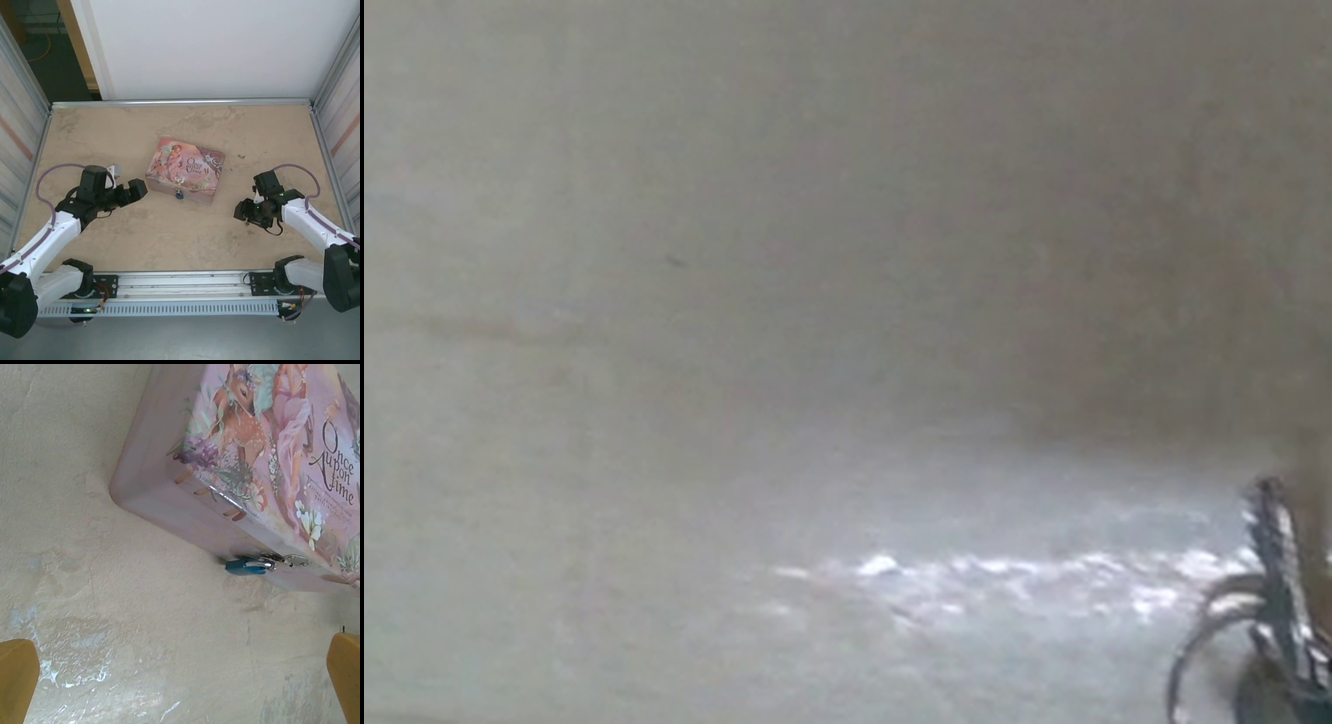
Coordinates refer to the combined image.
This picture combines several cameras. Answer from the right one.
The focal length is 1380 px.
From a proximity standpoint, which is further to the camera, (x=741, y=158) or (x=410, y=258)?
(x=410, y=258)

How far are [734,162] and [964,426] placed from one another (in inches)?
1.21

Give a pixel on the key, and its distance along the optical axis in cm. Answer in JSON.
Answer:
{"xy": [1274, 672], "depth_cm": 11.3}

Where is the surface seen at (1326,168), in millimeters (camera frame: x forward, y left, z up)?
(98, -36, 14)

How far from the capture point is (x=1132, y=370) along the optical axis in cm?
11.1

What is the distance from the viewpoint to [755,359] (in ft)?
0.42

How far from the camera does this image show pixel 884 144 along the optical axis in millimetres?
114

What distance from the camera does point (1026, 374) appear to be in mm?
115

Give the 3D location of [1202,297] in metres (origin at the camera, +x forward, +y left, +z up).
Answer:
(0.106, -0.028, 0.005)

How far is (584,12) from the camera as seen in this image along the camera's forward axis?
124 mm

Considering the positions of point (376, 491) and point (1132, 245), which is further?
point (376, 491)

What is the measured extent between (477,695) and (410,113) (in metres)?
0.07

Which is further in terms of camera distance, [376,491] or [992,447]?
[376,491]

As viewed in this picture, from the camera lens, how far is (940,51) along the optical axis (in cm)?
10.9

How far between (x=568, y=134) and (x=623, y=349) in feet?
0.07

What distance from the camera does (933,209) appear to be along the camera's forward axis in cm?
11.4

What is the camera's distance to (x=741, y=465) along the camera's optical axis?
0.13m
